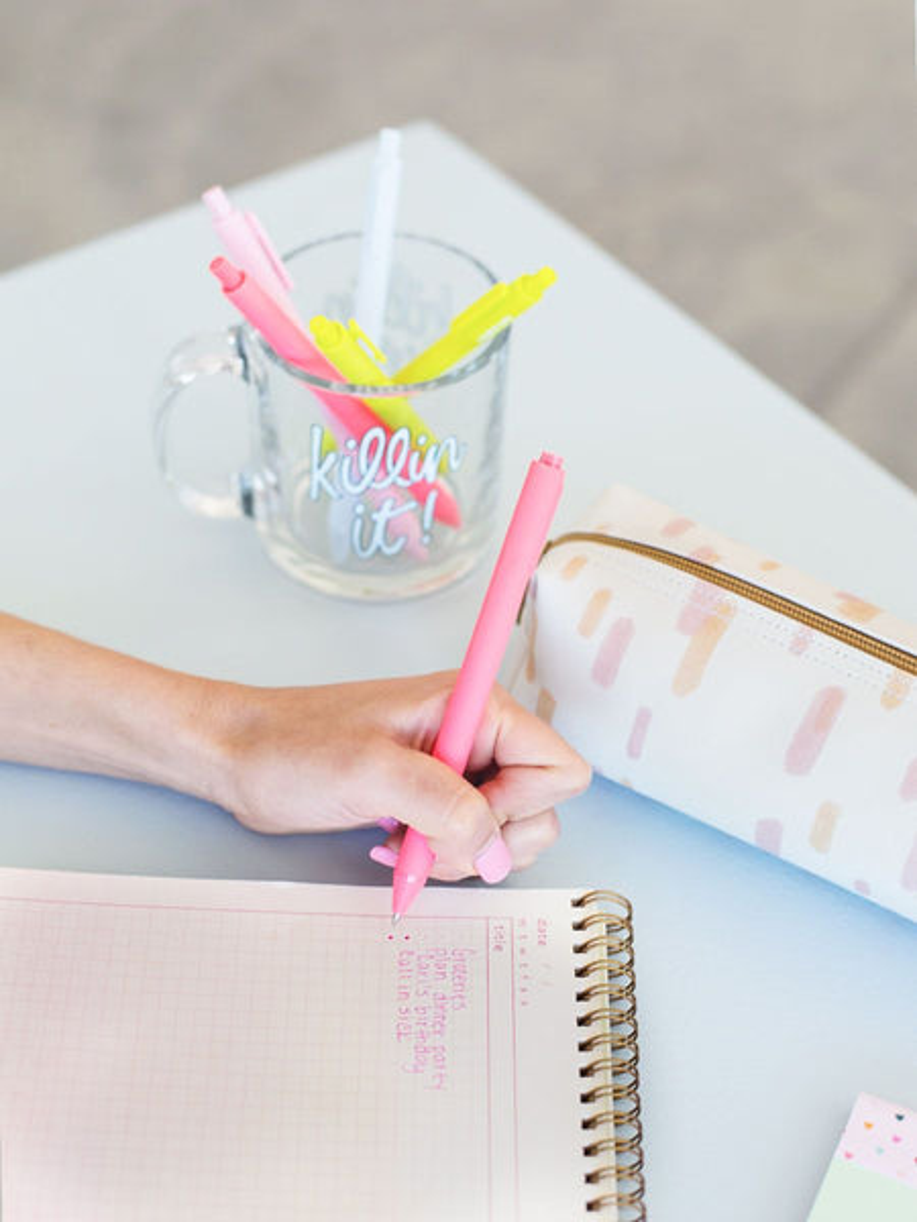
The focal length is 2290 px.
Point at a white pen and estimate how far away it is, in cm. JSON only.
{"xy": [380, 235], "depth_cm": 76.2}
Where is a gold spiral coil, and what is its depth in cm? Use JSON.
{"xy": [608, 1053], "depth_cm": 66.5}
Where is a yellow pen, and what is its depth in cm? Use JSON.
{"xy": [477, 324], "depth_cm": 74.7}
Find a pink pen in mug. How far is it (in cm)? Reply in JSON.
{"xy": [318, 365], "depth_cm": 75.6}
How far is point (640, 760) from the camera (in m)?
0.727
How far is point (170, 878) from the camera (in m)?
0.701
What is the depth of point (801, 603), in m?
0.715
